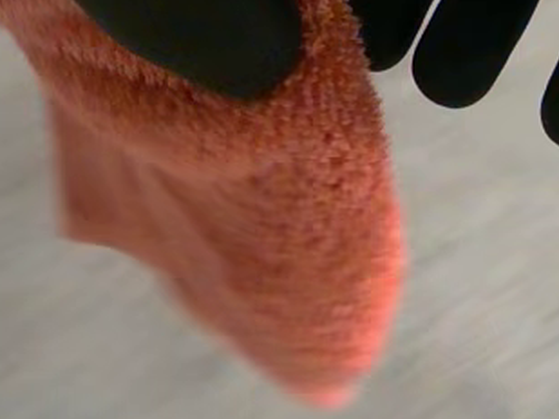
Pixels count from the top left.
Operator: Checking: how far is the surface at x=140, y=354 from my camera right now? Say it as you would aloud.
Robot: five hundred three millimetres
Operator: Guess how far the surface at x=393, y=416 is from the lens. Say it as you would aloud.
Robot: four hundred ninety-seven millimetres
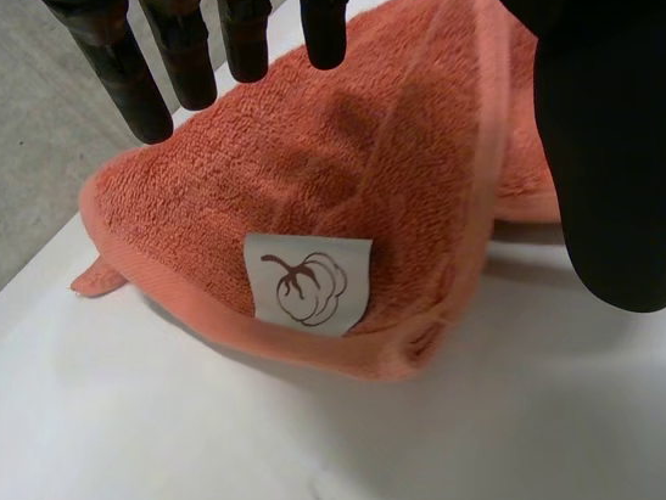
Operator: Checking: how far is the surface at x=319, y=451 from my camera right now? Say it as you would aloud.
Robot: one hundred fifty-three millimetres
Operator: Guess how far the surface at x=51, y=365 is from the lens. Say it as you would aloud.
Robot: two hundred seventy-one millimetres
